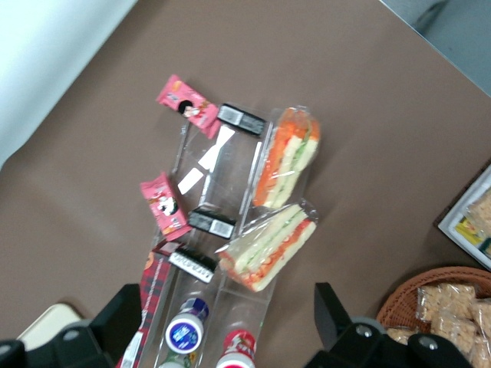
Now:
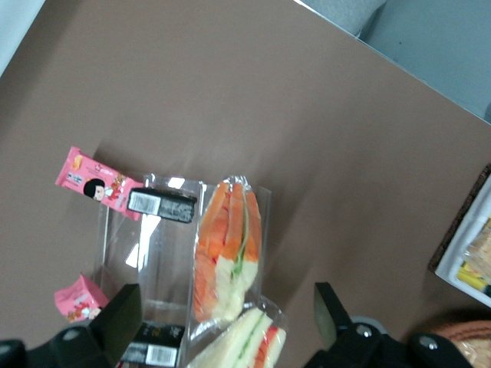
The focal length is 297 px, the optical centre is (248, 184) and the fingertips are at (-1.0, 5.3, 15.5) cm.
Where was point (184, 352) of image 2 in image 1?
[237, 230]
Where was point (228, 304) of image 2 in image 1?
[282, 188]
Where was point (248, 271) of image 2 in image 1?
[310, 146]
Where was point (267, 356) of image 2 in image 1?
[301, 234]
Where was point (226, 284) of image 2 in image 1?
[289, 163]
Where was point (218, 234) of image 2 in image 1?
[291, 125]
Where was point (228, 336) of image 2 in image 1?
[275, 216]
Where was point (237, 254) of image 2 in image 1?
[304, 135]
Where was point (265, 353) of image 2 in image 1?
[300, 232]
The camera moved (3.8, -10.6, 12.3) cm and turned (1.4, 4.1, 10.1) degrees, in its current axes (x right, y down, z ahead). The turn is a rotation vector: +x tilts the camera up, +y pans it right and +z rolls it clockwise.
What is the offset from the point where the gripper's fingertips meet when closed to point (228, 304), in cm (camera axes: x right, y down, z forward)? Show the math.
In image 1: (282, 188)
Lens distortion: small
With the camera's turn undone = (282, 188) rotated by (-1.4, -4.1, -10.1) degrees = (262, 191)
Disparity in y = 191 - 304 = -113 px
Pixels from centre = 191 - 184 = 7 px
Depth = (focal length * move down - pixels from centre * move ahead) / disparity = (297 * (-10.6) - 7 * 12.3) / (-113) = (-3148.2 - 86.1) / (-113) = -3234.3 / (-113) = 28.6 cm
Right of the camera = (x - centre x) * depth / focal length = (228 - 248) * 28.6 / 297 = -1.9 cm
Down from the camera = (y - centre y) * depth / focal length = (304 - 184) * 28.6 / 297 = 11.6 cm
Offset = (right, down, depth) - fingertips = (-1.9, 11.6, 28.6) - (-1.0, 5.3, 15.5) = (-0.9, 6.3, 13.1) cm
Between the fingers? no
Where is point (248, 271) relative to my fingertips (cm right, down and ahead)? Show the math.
In image 1: (310, 146)
Lens distortion: small
With the camera's turn undone = (310, 146) rotated by (-1.4, -4.1, -10.1) degrees = (281, 145)
Disparity in y = 145 - 271 = -126 px
Pixels from centre = 145 - 184 = -39 px
Depth = (focal length * move down - pixels from centre * move ahead) / disparity = (297 * (-10.6) - (-39) * 12.3) / (-126) = (-3148.2 - (-479.7)) / (-126) = -2668.5 / (-126) = 21.2 cm
Right of the camera = (x - centre x) * depth / focal length = (248 - 248) * 21.2 / 297 = 0.0 cm
Down from the camera = (y - centre y) * depth / focal length = (271 - 184) * 21.2 / 297 = 6.2 cm
Offset = (right, down, depth) - fingertips = (0.0, 6.2, 21.2) - (-1.0, 5.3, 15.5) = (1.0, 0.9, 5.7) cm
Between the fingers? no
